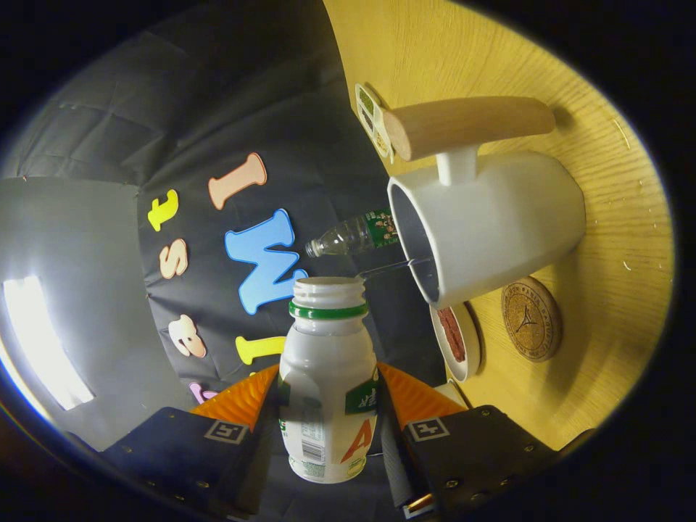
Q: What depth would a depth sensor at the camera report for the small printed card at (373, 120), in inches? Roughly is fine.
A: 15 in
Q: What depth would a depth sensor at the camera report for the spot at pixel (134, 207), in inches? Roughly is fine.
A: 40 in
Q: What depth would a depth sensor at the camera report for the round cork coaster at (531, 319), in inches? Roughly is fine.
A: 5 in
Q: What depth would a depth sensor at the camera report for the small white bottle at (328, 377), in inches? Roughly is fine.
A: 4 in
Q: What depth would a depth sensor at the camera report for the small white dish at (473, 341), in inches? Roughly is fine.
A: 9 in
